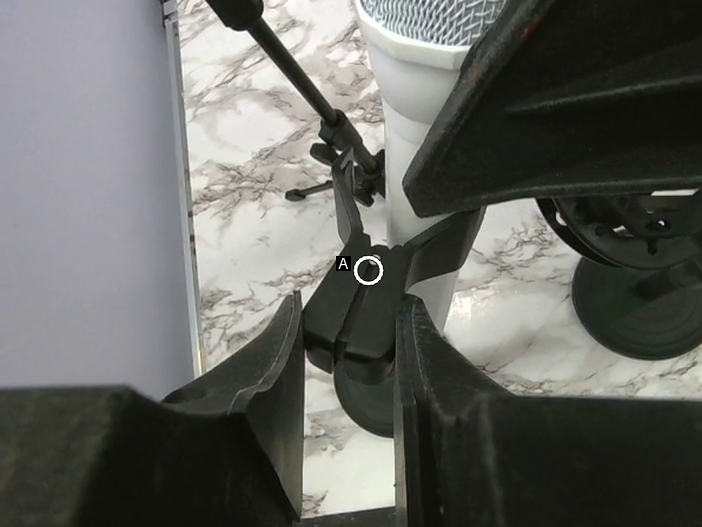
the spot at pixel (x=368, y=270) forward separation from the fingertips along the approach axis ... 0.9 centimetres
